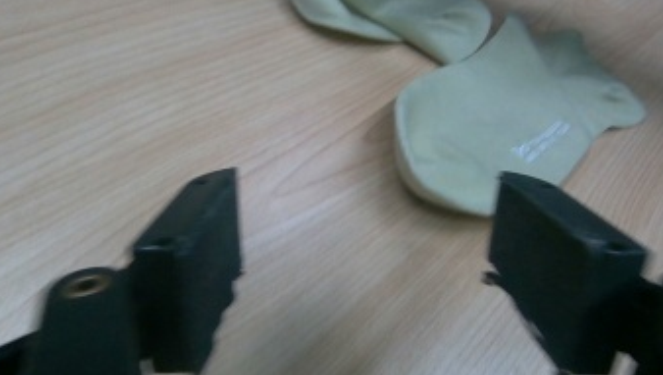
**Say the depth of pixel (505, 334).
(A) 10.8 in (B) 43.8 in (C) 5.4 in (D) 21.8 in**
C

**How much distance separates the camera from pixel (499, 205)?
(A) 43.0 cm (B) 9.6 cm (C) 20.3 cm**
B

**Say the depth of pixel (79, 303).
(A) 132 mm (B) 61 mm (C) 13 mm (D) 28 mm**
B

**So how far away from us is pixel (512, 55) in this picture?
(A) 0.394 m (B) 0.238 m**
B

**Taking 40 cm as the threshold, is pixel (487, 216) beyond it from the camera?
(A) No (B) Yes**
A

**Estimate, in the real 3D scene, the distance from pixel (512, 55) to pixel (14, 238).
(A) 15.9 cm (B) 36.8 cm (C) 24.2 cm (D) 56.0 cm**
C

